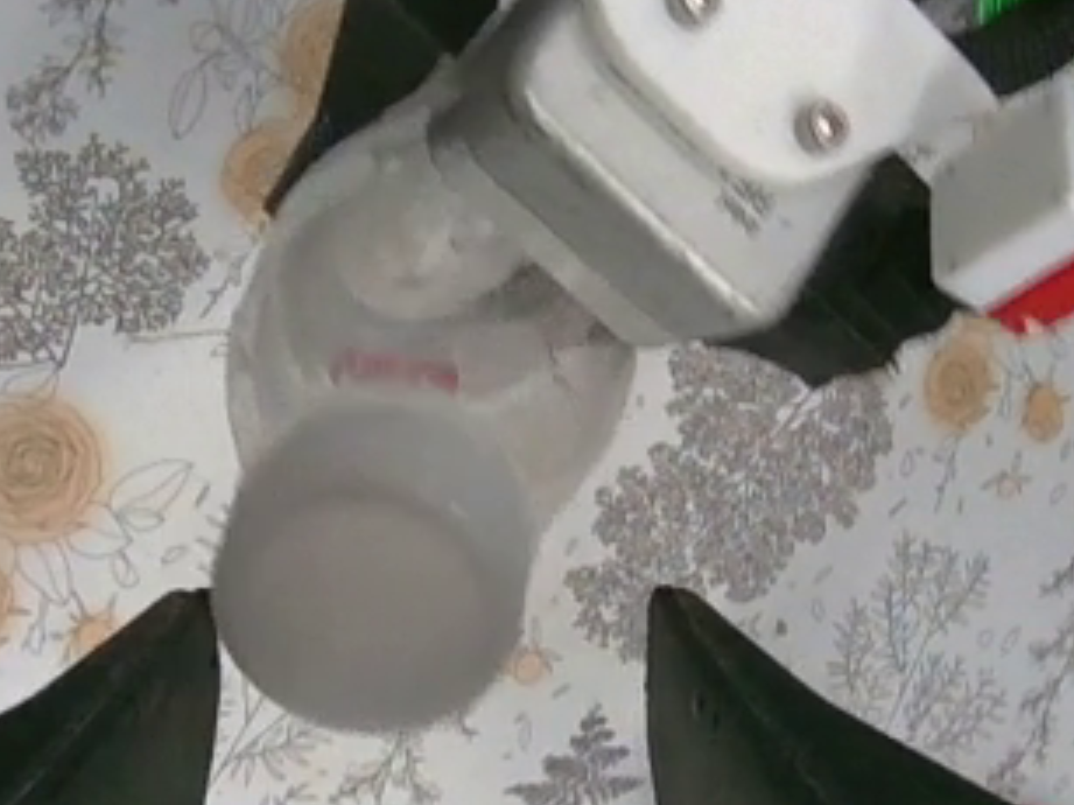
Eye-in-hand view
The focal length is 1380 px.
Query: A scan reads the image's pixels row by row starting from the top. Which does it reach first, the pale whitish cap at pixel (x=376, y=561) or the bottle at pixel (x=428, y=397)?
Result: the bottle
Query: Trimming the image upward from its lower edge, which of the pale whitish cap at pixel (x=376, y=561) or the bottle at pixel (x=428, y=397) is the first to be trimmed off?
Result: the pale whitish cap
